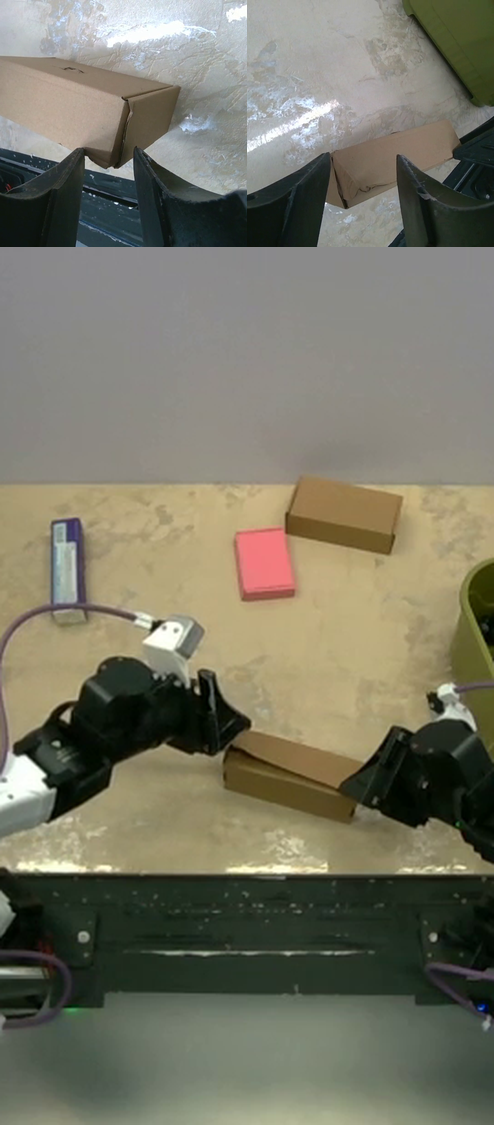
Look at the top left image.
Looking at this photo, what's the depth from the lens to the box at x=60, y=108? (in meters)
0.155 meters
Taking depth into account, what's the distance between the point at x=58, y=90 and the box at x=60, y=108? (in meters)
0.014 meters
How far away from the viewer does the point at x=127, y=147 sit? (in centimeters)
14.5 centimeters
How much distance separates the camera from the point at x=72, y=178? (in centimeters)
9.5 centimeters
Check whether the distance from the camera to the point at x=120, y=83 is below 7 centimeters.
no
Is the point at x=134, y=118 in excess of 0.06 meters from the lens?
yes
